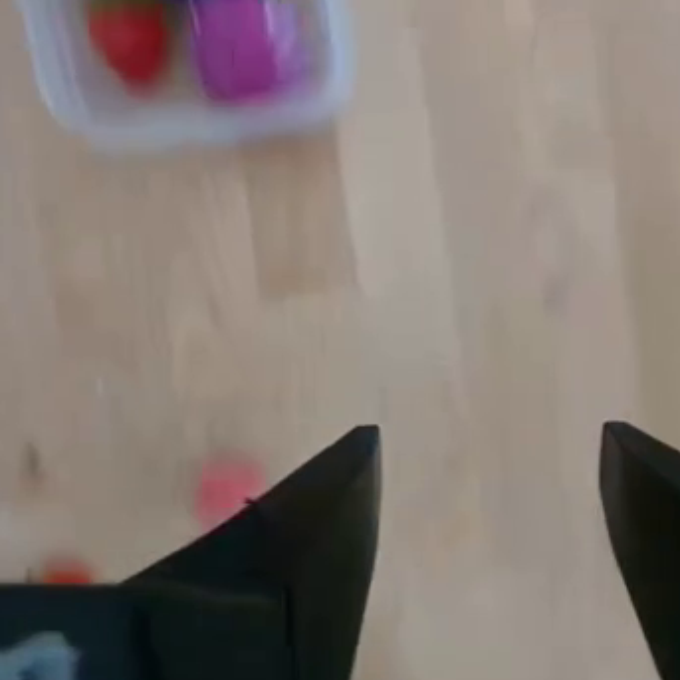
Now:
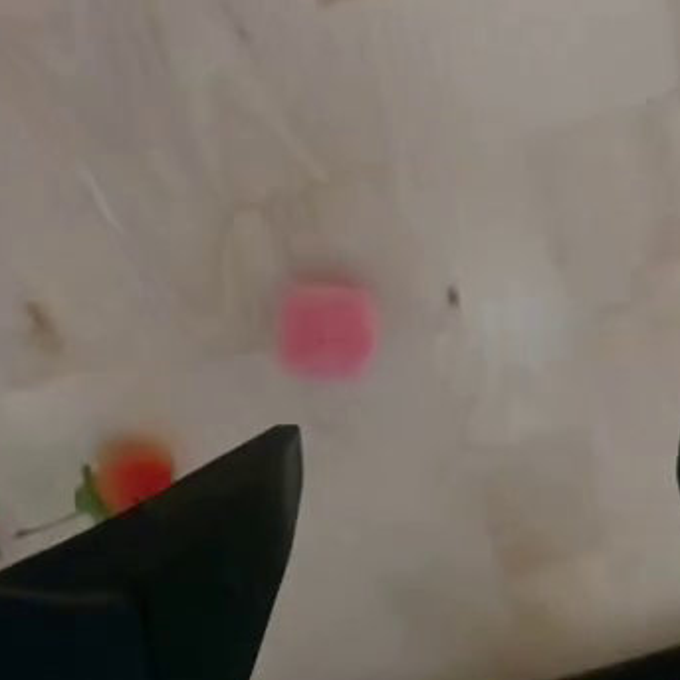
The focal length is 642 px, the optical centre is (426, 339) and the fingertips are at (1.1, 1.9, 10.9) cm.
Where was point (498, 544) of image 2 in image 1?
out of view
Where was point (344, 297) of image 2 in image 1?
[243, 473]
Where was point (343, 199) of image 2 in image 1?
[255, 415]
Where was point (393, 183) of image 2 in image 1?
[289, 411]
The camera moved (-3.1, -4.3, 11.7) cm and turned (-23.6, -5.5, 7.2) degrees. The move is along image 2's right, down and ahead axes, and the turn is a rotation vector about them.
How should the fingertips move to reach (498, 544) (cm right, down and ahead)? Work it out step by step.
Same point in image 1: out of view, so can't triangulate
Depth by eye ≈ 26.1 cm
Right of the camera = (x - centre x) * depth / focal length = (498 - 426) * 26.1 / 642 = 2.9 cm
Down from the camera = (y - centre y) * depth / focal length = (544 - 339) * 26.1 / 642 = 8.3 cm
From the fingertips = (right, down, depth) - fingertips = (2.9, 8.3, 26.1) - (1.1, 1.9, 10.9) = (1.8, 6.4, 15.2) cm
If I closed now, would that point be between the fingertips? no
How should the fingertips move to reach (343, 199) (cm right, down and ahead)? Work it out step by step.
Same point in image 1: (255, 415)
Lens distortion: small
Corrected for the turn = (255, 415) rotated by (23.6, 5.5, -7.2) degrees = (310, 164)
Parallax in y = 164 - 199 = -35 px
Pixels from centre = 164 - 339 = -175 px
Depth = (focal length * move down - pixels from centre * move ahead) / parallax = (642 * (-4.3) - (-175) * 11.7) / (-35) = (-2760.6 - (-2047.5)) / (-35) = -713.1 / (-35) = 20.4 cm
Right of the camera = (x - centre x) * depth / focal length = (343 - 426) * 20.4 / 642 = -2.6 cm
Down from the camera = (y - centre y) * depth / focal length = (199 - 339) * 20.4 / 642 = -4.4 cm
From the fingertips = (right, down, depth) - fingertips = (-2.6, -4.4, 20.4) - (1.1, 1.9, 10.9) = (-3.7, -6.3, 9.5) cm
If I closed now, would that point be between the fingertips? no
